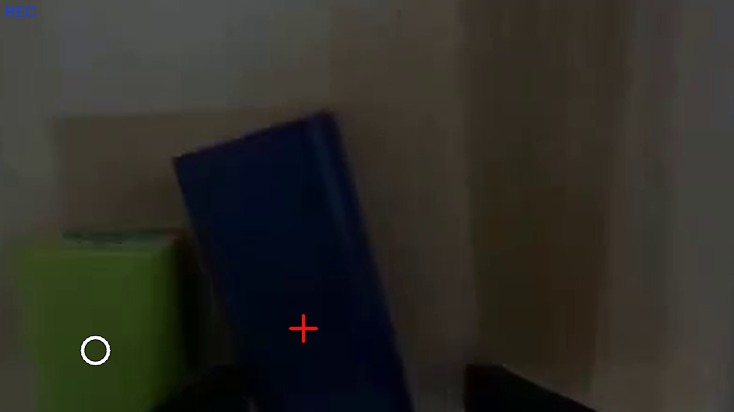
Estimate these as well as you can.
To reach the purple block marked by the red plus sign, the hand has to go left.
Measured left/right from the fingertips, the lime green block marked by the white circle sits 4.4 cm to the left.
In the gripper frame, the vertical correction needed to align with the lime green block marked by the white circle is 1.3 cm up.
